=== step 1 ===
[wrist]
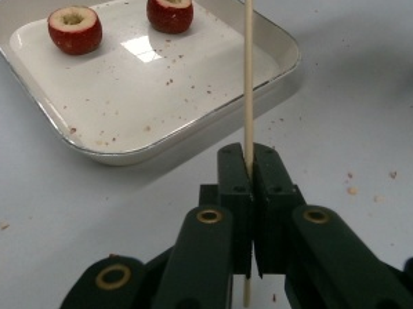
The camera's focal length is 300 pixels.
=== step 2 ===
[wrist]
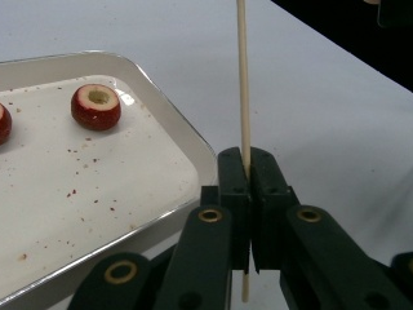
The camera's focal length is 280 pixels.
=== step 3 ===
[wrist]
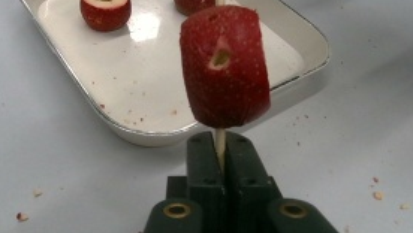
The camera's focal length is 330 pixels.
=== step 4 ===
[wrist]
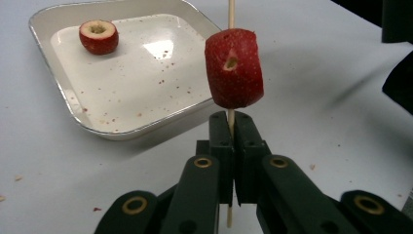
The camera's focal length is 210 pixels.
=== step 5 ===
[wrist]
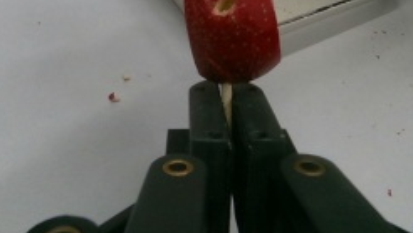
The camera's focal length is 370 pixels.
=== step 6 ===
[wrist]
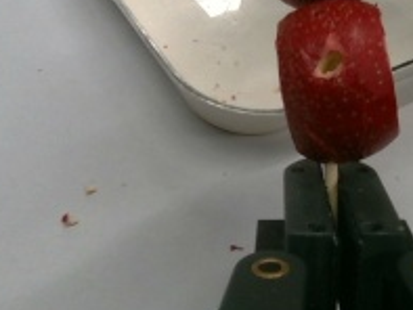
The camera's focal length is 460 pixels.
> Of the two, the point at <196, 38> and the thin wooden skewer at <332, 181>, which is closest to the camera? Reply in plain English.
The thin wooden skewer at <332, 181>, by the look of it.
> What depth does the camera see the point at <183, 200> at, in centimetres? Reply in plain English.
Roughly 13.9cm from the viewpoint.
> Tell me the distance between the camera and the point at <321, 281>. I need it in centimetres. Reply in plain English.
Looks like 7.5cm.
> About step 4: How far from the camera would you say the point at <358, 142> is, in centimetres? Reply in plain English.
I'd estimate 18.2cm.
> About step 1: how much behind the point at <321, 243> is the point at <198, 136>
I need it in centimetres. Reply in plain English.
That's about 9.9cm.
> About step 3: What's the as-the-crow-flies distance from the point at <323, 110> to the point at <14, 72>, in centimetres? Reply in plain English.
roughly 17.2cm
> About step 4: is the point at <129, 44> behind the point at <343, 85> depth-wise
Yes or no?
no
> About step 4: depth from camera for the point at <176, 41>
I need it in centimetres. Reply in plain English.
Maybe 21.3cm.
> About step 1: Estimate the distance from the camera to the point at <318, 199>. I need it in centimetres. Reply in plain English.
That's 14.3cm.
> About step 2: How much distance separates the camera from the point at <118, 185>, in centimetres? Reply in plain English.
The point at <118, 185> sits about 16.6cm away.
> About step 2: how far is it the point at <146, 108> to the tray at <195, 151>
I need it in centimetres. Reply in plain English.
It comes to 5.8cm.
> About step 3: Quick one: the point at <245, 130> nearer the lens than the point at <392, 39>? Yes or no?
yes
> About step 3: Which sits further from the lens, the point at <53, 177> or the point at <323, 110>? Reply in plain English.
Looks like the point at <323, 110>.
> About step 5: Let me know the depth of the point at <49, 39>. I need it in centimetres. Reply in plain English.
14.4cm or so.
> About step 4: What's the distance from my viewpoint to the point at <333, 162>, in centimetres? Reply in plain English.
16.3cm.
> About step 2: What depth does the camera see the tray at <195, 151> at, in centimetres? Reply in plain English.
About 18.8cm from the camera.
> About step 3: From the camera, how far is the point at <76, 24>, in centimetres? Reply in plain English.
The depth is 19.5cm.
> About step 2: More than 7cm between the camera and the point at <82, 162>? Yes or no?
yes
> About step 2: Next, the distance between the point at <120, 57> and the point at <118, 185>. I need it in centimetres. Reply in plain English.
Approximately 11.3cm.
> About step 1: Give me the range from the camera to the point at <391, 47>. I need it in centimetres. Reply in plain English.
Maybe 23.3cm.
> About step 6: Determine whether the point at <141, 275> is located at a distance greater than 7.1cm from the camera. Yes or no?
yes
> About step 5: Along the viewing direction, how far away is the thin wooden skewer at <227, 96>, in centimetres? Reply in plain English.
I'd estimate 9.3cm.
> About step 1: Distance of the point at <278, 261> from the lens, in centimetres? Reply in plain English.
Roughly 7.6cm from the viewpoint.
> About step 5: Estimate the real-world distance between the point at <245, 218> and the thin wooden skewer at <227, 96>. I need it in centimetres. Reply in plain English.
The distance is about 3.0cm.
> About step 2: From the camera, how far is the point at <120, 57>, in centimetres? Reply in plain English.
Looks like 22.4cm.
